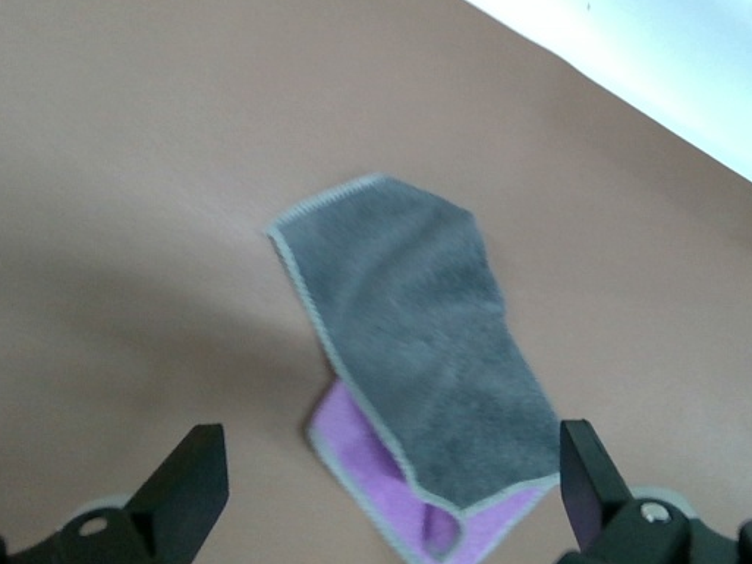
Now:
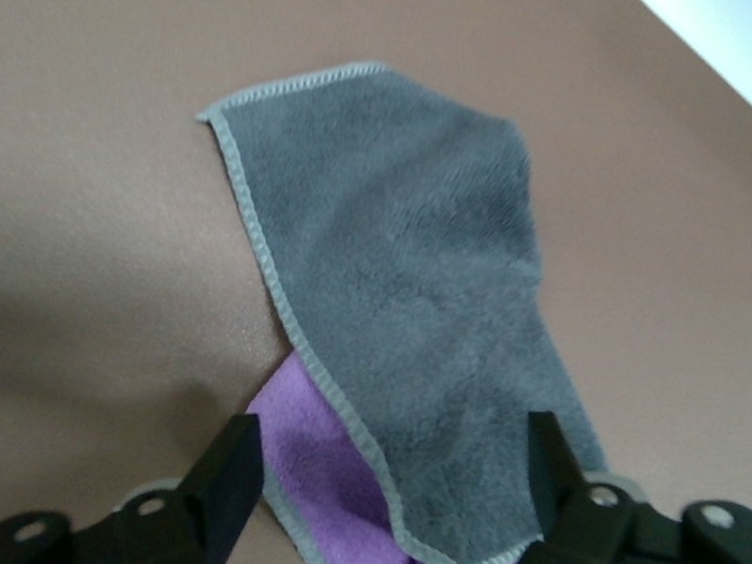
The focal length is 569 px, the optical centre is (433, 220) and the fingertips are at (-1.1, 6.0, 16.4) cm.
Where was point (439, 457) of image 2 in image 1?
[439, 439]
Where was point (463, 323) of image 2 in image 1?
[446, 355]
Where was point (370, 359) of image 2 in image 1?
[387, 382]
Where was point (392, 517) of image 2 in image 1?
[408, 479]
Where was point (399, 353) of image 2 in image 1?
[406, 377]
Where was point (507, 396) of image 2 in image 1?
[485, 393]
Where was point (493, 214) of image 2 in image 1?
[463, 278]
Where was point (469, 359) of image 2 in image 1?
[451, 379]
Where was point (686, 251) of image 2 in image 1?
[628, 270]
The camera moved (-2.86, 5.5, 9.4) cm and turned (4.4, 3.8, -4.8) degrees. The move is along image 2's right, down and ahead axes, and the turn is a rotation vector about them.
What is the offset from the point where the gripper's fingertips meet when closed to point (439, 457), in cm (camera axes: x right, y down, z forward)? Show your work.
In image 1: (439, 439)
Lens distortion: small
Corrected for the turn = (439, 439) rotated by (-4.4, -3.8, 4.8) degrees = (380, 490)
Parallax in x = 380 - 439 = -59 px
Pixels from centre = 380 - 433 = -53 px
Depth = (focal length · move right - pixels from centre · move ahead) / parallax = (569 · (-2.86) - (-53) · 9.4) / (-59) = (-1627.34 - (-498.2)) / (-59) = -1129.14 / (-59) = 19.1 cm
Right of the camera = (x - centre x) · depth / focal length = (439 - 433) · 19.1 / 569 = 0.2 cm
Down from the camera = (y - centre y) · depth / focal length = (457 - 220) · 19.1 / 569 = 8.0 cm
Offset = (right, down, depth) - fingertips = (0.2, 8.0, 19.1) - (-1.1, 6.0, 16.4) = (1.3, 2.0, 2.7) cm
Between the fingers? no
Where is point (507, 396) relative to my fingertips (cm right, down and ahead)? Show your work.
In image 1: (485, 393)
Lens distortion: small
Corrected for the turn = (485, 393) rotated by (-4.4, -3.8, 4.8) degrees = (431, 444)
Parallax in x = 431 - 507 = -76 px
Pixels from centre = 431 - 433 = -2 px
Depth = (focal length · move right - pixels from centre · move ahead) / parallax = (569 · (-2.86) - (-2) · 9.4) / (-76) = (-1627.34 - (-18.8)) / (-76) = -1608.54 / (-76) = 21.2 cm
Right of the camera = (x - centre x) · depth / focal length = (507 - 433) · 21.2 / 569 = 2.8 cm
Down from the camera = (y - centre y) · depth / focal length = (396 - 220) · 21.2 / 569 = 6.6 cm
Offset = (right, down, depth) - fingertips = (2.8, 6.6, 21.2) - (-1.1, 6.0, 16.4) = (3.9, 0.6, 4.8) cm
Between the fingers? no
